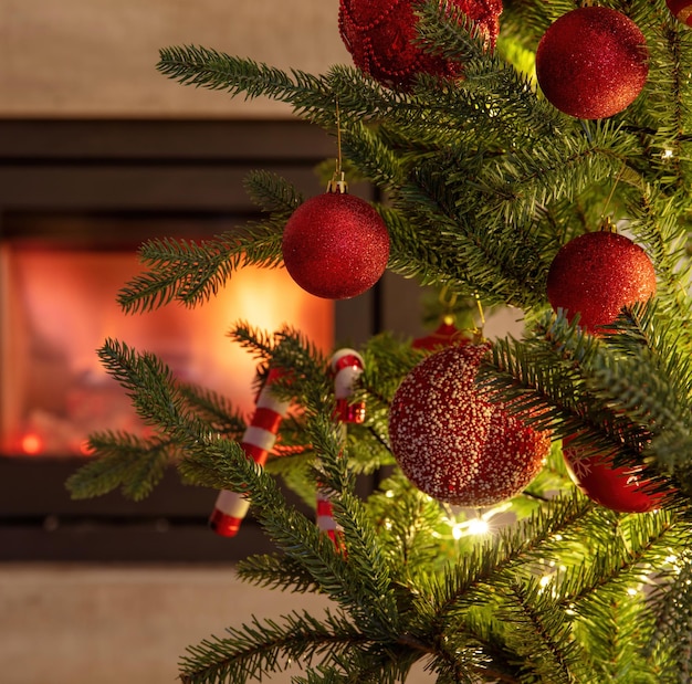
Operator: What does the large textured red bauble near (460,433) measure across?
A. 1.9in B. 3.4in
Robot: B. 3.4in
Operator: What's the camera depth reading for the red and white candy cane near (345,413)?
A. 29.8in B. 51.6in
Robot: A. 29.8in
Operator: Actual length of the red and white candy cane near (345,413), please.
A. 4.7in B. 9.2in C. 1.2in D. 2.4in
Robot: A. 4.7in
